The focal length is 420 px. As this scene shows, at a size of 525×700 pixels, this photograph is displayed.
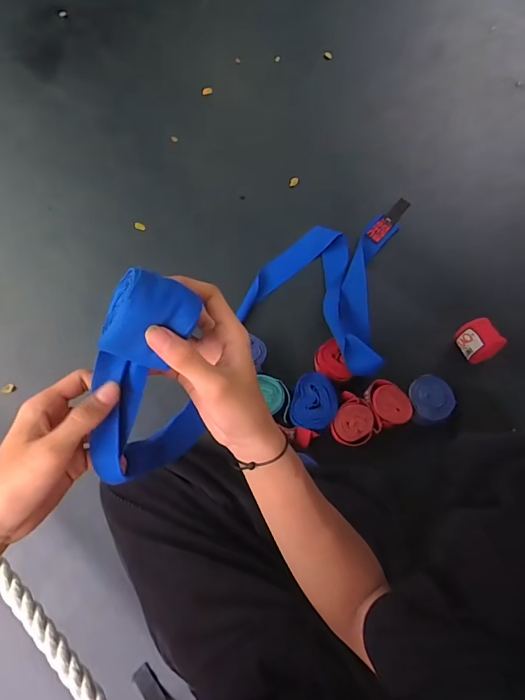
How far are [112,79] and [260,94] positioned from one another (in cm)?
35.7

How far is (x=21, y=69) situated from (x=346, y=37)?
2.578 ft

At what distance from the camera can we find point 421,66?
3.353 ft

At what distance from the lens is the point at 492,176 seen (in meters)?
0.894

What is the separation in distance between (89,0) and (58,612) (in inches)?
54.42

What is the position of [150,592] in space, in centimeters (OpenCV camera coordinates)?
(-14.0, 30.1, 52.4)

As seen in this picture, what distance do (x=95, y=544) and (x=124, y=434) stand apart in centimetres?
45.5

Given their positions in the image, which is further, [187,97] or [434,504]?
[187,97]

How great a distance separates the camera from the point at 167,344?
29.5 cm

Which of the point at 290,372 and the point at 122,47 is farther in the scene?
the point at 122,47

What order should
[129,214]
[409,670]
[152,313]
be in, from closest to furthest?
1. [152,313]
2. [409,670]
3. [129,214]

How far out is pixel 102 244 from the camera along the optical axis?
0.849 meters

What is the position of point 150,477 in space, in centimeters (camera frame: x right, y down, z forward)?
(-15.0, 17.0, 56.3)

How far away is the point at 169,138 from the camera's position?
3.050 feet

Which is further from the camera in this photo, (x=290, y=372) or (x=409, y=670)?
(x=290, y=372)

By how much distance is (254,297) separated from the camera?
0.765m

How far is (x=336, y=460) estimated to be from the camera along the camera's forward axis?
663mm

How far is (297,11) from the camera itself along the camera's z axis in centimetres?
103.1

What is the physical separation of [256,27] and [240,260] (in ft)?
2.083

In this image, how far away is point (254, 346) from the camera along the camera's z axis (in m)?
0.707

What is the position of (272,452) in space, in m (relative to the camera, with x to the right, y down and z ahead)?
(0.009, 0.084, 0.345)

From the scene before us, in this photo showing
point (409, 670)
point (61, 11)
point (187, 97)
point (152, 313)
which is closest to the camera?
point (152, 313)

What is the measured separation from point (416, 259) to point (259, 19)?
702 mm
